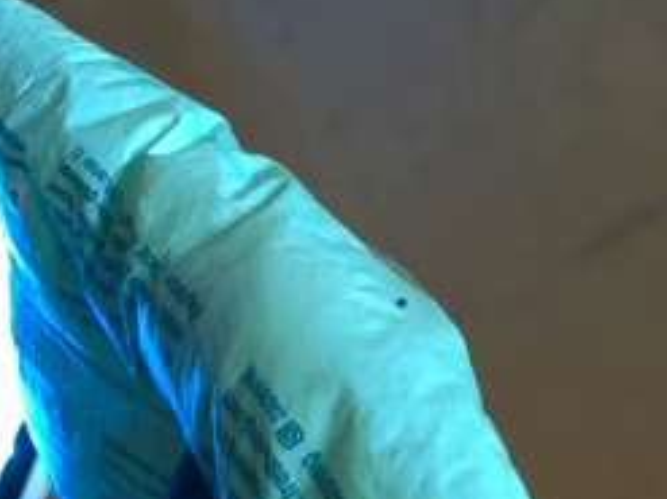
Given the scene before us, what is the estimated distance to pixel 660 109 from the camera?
227mm

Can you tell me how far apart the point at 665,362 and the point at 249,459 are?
21.1cm

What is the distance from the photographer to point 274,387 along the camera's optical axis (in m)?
0.075

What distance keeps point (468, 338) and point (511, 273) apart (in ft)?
0.082

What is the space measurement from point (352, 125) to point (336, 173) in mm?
16

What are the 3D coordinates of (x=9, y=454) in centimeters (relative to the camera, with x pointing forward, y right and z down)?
(16.9, -6.1, 3.8)

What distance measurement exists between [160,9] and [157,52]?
0.012m

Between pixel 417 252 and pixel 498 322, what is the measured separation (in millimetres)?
32

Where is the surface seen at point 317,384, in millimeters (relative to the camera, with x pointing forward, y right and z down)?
(74, -1, 11)

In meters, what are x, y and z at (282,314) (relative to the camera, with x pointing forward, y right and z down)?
(0.078, -0.005, 0.006)

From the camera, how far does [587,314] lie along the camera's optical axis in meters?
0.255

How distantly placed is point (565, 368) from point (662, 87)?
0.290 ft

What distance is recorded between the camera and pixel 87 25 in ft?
0.801

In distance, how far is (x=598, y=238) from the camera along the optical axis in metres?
0.245

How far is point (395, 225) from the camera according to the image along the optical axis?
0.254 metres

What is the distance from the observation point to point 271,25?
0.235 m

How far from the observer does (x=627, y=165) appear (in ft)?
0.771

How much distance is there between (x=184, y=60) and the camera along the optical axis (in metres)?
0.243
